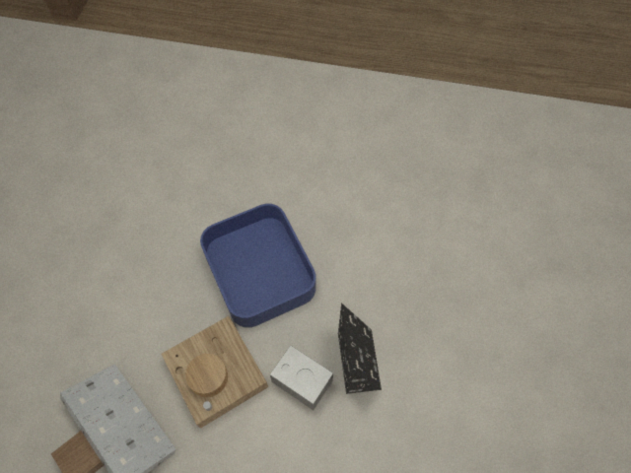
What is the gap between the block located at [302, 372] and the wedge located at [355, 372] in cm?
1.7

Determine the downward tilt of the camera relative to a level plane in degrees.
63

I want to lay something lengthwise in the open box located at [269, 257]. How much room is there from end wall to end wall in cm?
15.8

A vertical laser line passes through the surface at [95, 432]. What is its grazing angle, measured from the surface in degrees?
66

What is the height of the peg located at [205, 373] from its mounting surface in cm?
2.4

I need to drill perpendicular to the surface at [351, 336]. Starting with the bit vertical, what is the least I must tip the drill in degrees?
68

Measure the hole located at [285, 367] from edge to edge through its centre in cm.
1.1

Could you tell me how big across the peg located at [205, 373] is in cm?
5.4

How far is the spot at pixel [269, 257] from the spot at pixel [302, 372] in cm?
20.3

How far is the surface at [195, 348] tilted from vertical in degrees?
90

